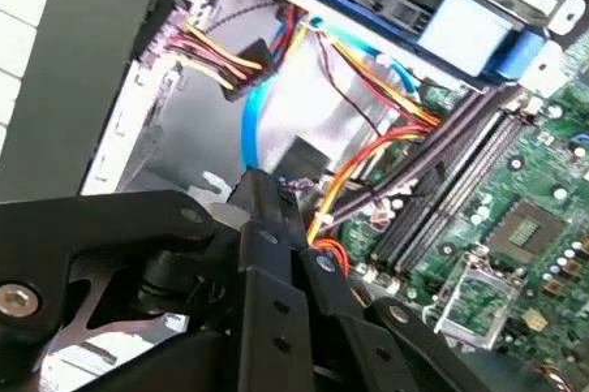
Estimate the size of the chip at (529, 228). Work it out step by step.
True size ≈ 4.0 cm
Edges: (508, 255), (545, 209)
Size in pixels = sqrt((545 - 508)^2 + (255 - 209)^2) = 59 px
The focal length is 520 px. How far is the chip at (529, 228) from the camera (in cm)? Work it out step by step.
Distance from the camera = focal length * true size / size in pixels = 520 * 4.0 / 59 = 35.3 cm
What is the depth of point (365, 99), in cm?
35.4
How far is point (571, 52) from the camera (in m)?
0.312
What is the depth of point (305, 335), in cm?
9.0
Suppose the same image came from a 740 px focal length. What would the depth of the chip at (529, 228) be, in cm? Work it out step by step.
Distance from the camera = focal length * true size / size in pixels = 740 * 4.0 / 59 = 50.2 cm
